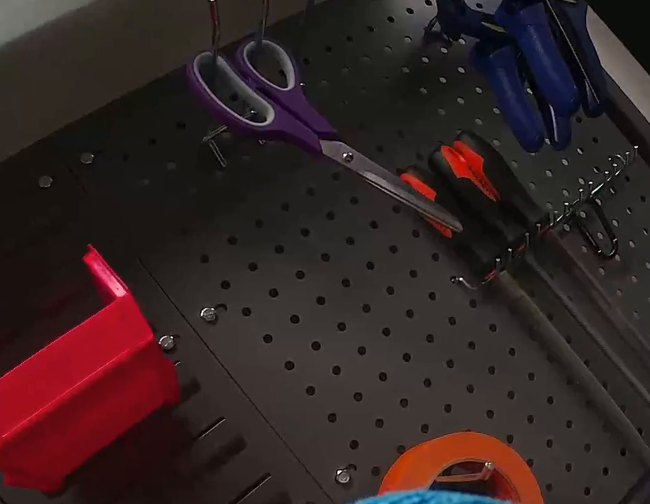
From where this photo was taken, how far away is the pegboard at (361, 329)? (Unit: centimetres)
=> 46.0 centimetres
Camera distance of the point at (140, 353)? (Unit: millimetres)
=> 289 millimetres
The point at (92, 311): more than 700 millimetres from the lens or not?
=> no
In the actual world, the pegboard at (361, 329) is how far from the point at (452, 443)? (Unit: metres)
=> 0.120 metres
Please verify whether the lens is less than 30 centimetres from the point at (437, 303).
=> no
